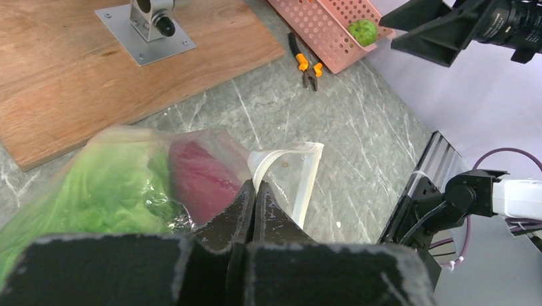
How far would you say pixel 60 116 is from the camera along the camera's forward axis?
310 millimetres

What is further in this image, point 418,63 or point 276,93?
point 418,63

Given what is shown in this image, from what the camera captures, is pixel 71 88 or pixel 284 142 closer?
pixel 71 88

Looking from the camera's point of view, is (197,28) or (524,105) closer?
(197,28)

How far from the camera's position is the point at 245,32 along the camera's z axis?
20.31 inches

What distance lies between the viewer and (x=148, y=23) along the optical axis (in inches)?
14.89

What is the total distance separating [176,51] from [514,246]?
851 millimetres

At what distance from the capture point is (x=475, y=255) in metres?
0.584

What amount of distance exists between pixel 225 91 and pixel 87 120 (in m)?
0.198

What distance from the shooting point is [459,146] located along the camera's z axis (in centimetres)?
72.1

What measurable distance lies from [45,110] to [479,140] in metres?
0.840

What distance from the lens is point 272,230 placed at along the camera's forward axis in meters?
0.084

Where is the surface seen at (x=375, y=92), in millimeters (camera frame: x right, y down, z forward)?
(243, -142, 666)

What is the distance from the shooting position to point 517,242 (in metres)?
0.690

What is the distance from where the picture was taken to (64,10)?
0.364 metres

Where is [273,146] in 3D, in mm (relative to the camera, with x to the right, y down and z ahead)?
(4, -11, 452)

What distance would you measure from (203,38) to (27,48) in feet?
0.742

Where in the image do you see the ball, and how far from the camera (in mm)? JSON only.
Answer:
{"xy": [362, 32], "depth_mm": 626}
